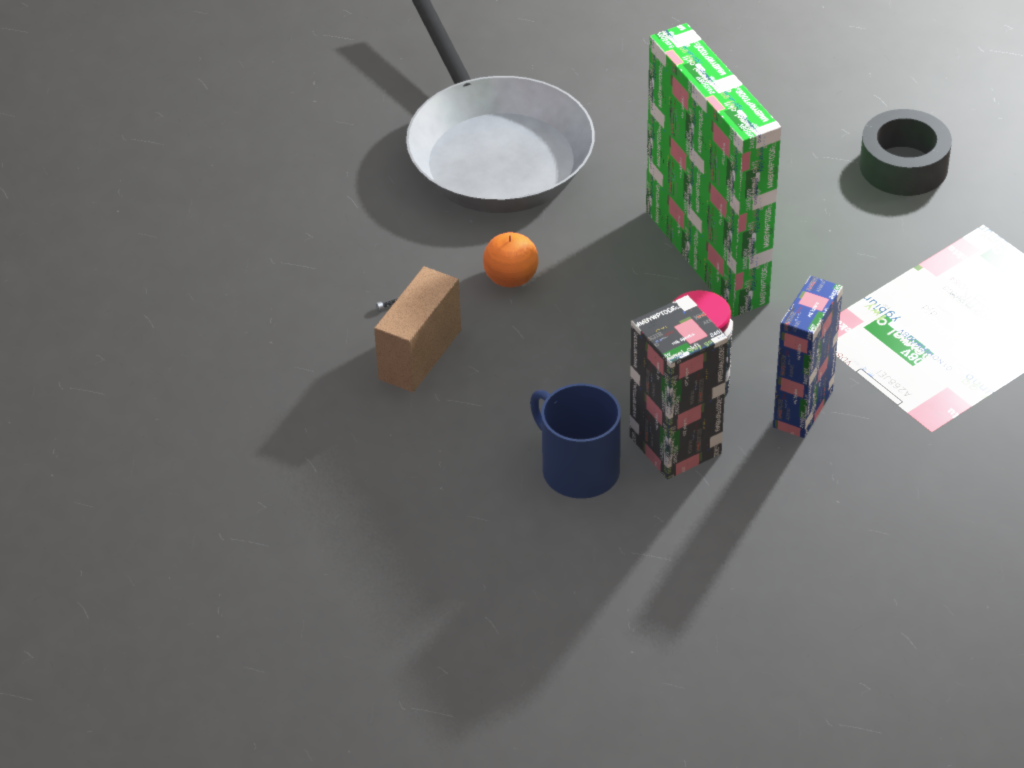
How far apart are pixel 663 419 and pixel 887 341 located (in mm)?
358

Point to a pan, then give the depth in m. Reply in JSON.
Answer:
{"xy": [496, 135], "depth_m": 3.382}

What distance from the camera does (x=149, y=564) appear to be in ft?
9.507

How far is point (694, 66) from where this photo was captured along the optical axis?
303.6 cm

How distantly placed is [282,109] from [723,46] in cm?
59.8

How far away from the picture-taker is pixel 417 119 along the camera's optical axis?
335.1 centimetres

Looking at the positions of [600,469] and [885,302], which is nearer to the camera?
[600,469]

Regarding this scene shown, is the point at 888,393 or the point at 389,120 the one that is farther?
the point at 389,120

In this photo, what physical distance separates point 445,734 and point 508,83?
101.6 cm

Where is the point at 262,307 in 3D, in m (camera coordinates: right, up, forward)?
(-0.304, 0.093, 3.177)

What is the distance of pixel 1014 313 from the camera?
3140mm

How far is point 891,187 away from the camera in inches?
129.36

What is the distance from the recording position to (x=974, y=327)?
10.254 ft

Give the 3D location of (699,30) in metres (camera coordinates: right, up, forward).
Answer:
(0.254, 0.479, 3.529)

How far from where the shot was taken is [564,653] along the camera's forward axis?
279.9cm

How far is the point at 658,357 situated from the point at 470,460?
0.911 ft

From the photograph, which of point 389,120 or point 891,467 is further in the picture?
point 389,120

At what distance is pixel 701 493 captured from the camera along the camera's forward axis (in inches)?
116.23
